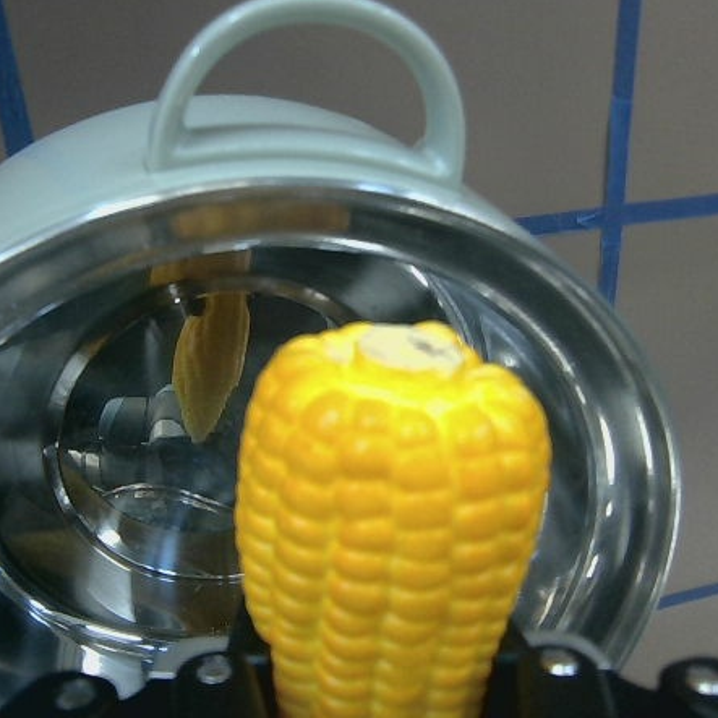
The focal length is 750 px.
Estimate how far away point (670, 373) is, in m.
0.378
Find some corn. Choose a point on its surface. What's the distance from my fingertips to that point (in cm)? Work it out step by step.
Where the fingertips would meet: at (358, 600), depth ≈ 16.0 cm
Corn: at (396, 451), depth ≈ 10.1 cm
Forward = object depth - fingertip depth = 10.1 - 16.0 = -5.9 cm
Right of the fingertips ≈ 0.1 cm
Down from the fingertips ≈ -4.2 cm
Straight-line distance = sqrt(forward^2 + right^2 + down^2) = sqrt((-5.9)^2 + 0.1^2 + (-4.2)^2) = 7.2 cm
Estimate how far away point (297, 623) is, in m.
0.113
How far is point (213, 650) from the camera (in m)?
0.117
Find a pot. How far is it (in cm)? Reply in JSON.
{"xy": [7, 514], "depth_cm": 27.1}
